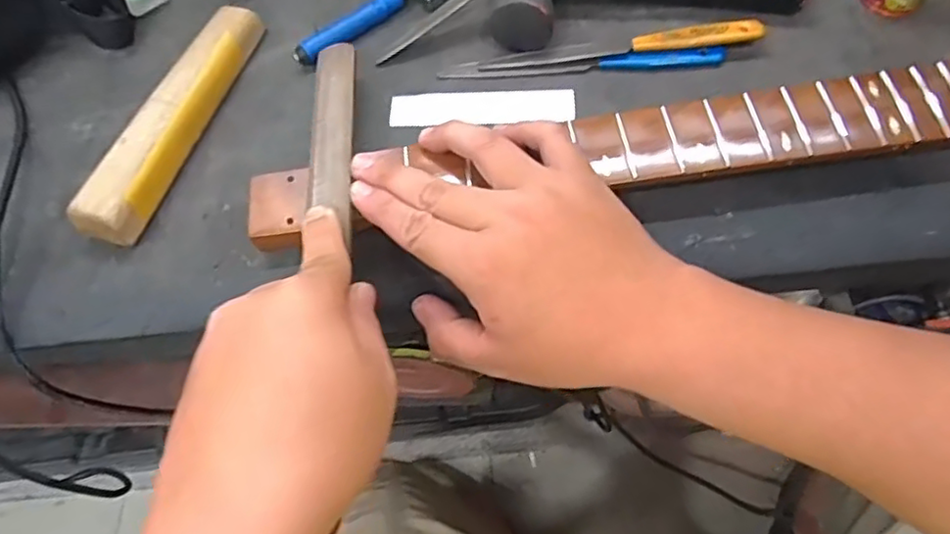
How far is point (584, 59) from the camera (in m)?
0.408
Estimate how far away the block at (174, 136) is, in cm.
40.1
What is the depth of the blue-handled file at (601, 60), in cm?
41.9
